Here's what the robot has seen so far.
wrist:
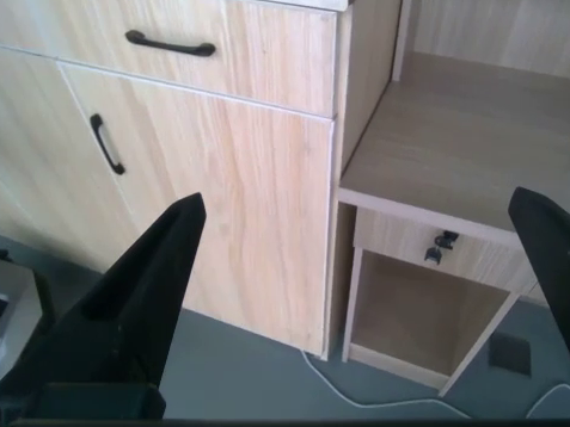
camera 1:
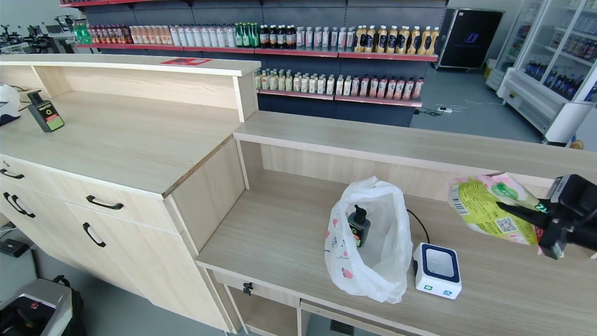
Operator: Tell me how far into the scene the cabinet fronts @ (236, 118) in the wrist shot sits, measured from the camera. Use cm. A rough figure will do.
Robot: 52
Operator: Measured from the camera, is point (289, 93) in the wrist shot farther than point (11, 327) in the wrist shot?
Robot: no
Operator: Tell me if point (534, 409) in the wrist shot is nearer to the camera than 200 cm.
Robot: yes
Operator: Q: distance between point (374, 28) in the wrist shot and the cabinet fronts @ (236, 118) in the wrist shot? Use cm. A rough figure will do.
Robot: 21
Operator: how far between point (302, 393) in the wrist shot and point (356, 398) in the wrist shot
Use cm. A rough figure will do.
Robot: 13
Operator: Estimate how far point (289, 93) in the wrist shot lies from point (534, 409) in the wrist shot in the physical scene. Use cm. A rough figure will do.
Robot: 94
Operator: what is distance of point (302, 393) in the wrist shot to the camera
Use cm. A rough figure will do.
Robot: 95
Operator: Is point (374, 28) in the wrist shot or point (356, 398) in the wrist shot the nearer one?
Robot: point (374, 28) in the wrist shot
